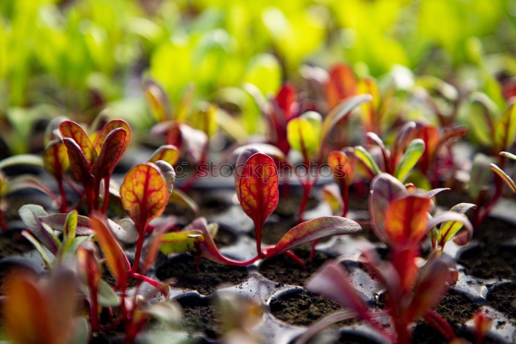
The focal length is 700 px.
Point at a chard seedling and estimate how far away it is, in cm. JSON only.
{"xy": [146, 196], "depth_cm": 21.5}
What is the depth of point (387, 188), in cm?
20.9
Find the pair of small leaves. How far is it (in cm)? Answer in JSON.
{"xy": [281, 247], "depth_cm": 22.6}
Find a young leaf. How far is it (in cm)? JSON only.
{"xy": [315, 232], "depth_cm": 22.0}
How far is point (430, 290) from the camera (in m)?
0.184
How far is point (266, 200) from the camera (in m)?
0.223
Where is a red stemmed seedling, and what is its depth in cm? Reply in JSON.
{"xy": [400, 269], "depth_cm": 19.1}
